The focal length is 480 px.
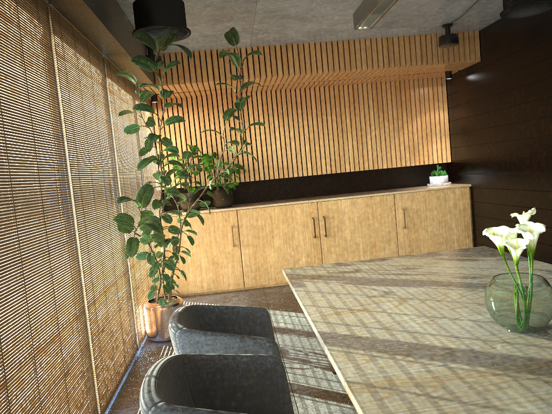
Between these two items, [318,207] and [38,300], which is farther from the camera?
[318,207]

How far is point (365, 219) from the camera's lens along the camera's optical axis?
7.43 meters

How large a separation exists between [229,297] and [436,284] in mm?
4284

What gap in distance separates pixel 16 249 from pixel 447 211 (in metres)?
6.48

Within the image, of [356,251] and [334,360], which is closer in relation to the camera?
[334,360]

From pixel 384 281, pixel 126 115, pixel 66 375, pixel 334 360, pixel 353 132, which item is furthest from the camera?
pixel 353 132

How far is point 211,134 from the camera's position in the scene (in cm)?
792

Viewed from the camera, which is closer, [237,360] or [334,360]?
[334,360]

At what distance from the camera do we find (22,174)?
2647 millimetres

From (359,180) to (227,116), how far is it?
3652 mm

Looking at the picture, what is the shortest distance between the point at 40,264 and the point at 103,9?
2.28m

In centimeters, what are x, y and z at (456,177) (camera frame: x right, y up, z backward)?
(302, 49, -799)

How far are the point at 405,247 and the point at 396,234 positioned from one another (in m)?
0.26

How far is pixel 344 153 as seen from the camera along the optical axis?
7.95 meters

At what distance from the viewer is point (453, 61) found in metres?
6.86

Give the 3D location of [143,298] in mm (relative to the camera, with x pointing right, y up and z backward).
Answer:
(-1529, -1051, -5500)

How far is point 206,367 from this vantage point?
2.33 m

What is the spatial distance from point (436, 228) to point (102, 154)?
17.2ft

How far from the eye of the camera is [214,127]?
26.0ft

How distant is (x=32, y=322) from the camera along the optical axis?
259 centimetres

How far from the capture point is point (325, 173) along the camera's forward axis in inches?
312

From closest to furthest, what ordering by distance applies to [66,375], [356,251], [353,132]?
[66,375] → [356,251] → [353,132]

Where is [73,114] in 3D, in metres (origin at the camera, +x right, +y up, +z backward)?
(-1.54, 0.70, -3.63)
